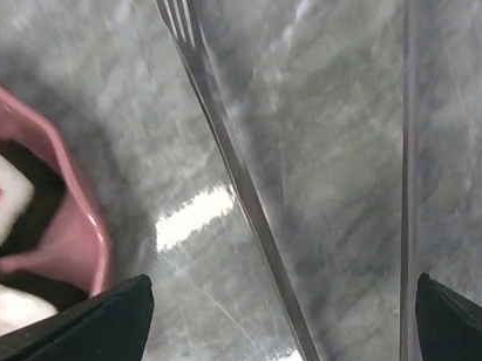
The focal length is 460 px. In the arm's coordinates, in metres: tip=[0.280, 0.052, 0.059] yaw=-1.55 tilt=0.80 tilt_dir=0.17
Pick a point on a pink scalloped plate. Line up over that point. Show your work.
Pink scalloped plate: at (73, 252)
Going straight down, the gripper lands at: (303, 264)
Offset right in the picture: about -0.100 m
Offset up in the picture: about 0.004 m
Picture right, in the arm's axes = (cos(yaw), sin(yaw)) = (cos(-1.55), sin(-1.55)) = (0.021, -1.000)
Picture up, in the arm's axes = (-sin(yaw), cos(yaw)) = (1.000, 0.021)
Move = offset right * picture right + offset up * picture up = -0.100 * (0.021, -1.000) + 0.004 * (1.000, 0.021) = (0.002, 0.100) m
Target = tip + move = (0.280, 0.052) + (0.002, 0.100) = (0.282, 0.152) m
Length of the move = sqrt(0.002^2 + 0.100^2) = 0.100 m
Lined up before moving (within 0.02 m)? 0.100 >= 0.02, so no
